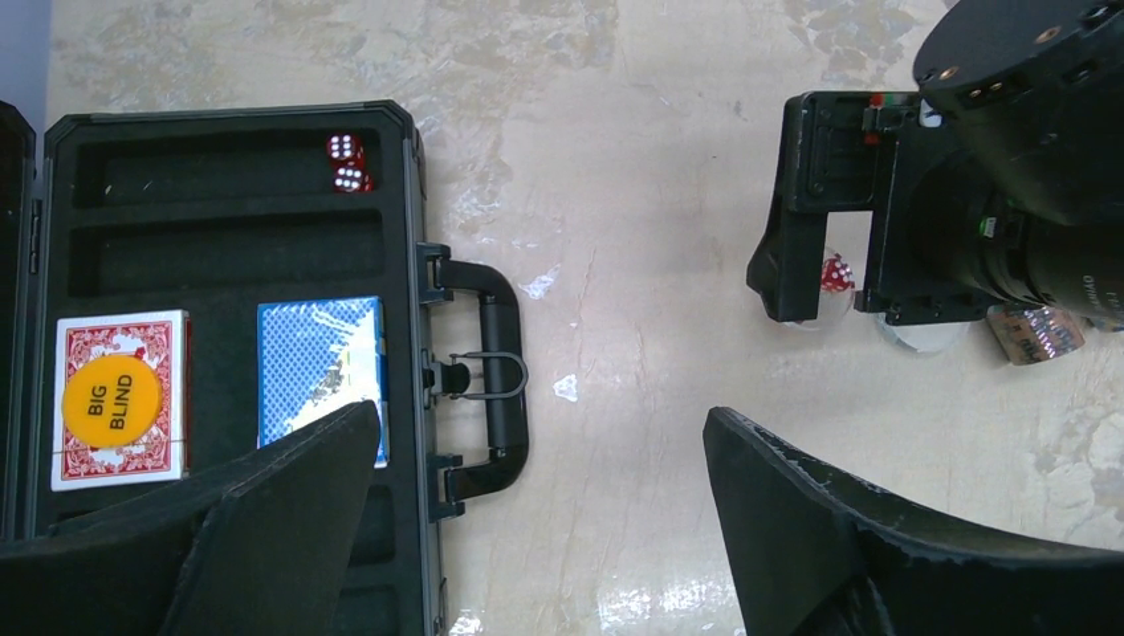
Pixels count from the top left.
Question: 80 millimeters wide hole, the yellow disc pass or not
Yes or no?
Answer: Yes.

Question: How far from the dice at x=353, y=179 is the yellow disc at x=110, y=396?
Answer: 173 millimeters.

